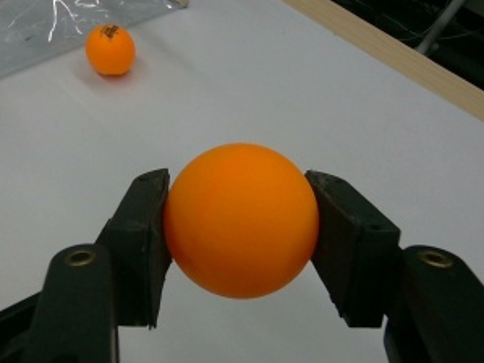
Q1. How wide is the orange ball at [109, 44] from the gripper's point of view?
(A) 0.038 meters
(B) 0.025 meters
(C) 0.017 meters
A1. (A) 0.038 meters

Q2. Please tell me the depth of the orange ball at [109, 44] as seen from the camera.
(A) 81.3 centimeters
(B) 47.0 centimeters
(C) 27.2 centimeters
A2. (C) 27.2 centimeters

